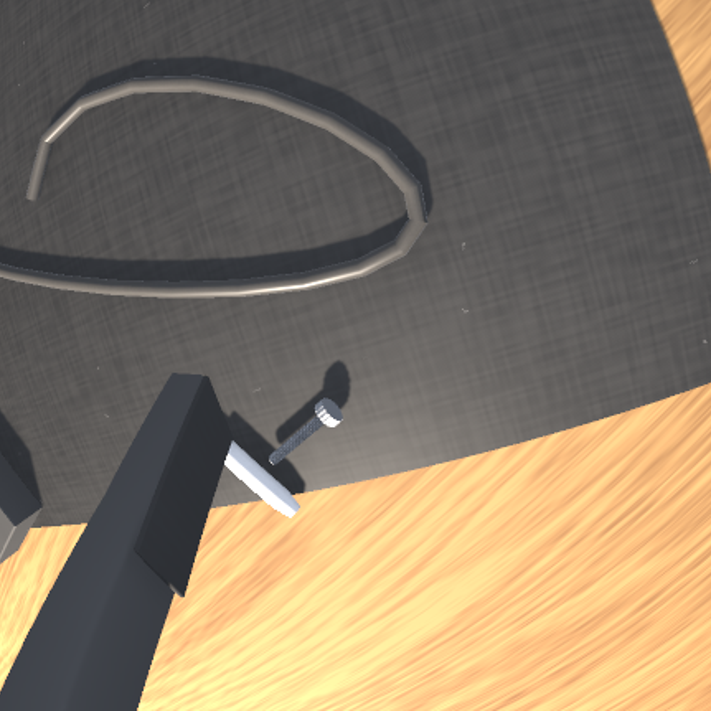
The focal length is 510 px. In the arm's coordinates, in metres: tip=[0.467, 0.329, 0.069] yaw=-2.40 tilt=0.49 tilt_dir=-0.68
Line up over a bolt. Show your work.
Bolt: pixel (325, 414)
Going straight down, the gripper lands at: (485, 331)
Gap right in the picture ≈ -0.050 m
Gap up in the picture ≈ -0.028 m
Picture right, in the arm's axes = (cos(yaw), sin(yaw)) = (cos(-2.40), sin(-2.40)) = (-0.737, -0.675)
Picture up, in the arm's axes = (-sin(yaw), cos(yaw)) = (0.675, -0.737)
Move = gap right × picture right + gap up × picture up = -0.050 × (-0.737, -0.675) + (-0.028) × (0.675, -0.737) = (0.018, 0.054) m
New position = tip + move = (0.467, 0.329) + (0.018, 0.054) = (0.485, 0.383) m
Length of the move = √(0.018² + 0.054²) = 0.057 m
Already lined up (within 0.02 m)? 0.057 ≥ 0.02, so no
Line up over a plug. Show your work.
Plug: pixel (261, 480)
Going straight down, the gripper lands at: (485, 331)
Gap right in the picture ≈ -0.076 m
Gap up in the picture ≈ -0.056 m
Picture right, in the arm's axes = (cos(yaw), sin(yaw)) = (cos(-2.40), sin(-2.40)) = (-0.737, -0.675)
Picture up, in the arm's axes = (-sin(yaw), cos(yaw)) = (0.675, -0.737)
Move = gap right × picture right + gap up × picture up = -0.076 × (-0.737, -0.675) + (-0.056) × (0.675, -0.737) = (0.018, 0.093) m
New position = tip + move = (0.467, 0.329) + (0.018, 0.093) = (0.485, 0.422) m
Length of the move = √(0.018² + 0.093²) = 0.095 m
Already lined up (within 0.02 m)? 0.095 ≥ 0.02, so no
